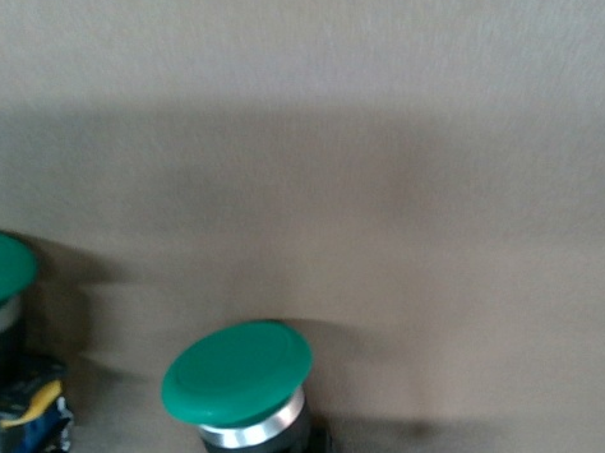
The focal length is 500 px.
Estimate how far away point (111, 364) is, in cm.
15.1
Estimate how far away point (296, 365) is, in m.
0.12
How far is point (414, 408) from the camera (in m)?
0.15
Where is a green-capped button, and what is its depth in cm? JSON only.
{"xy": [243, 371], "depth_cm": 12.1}
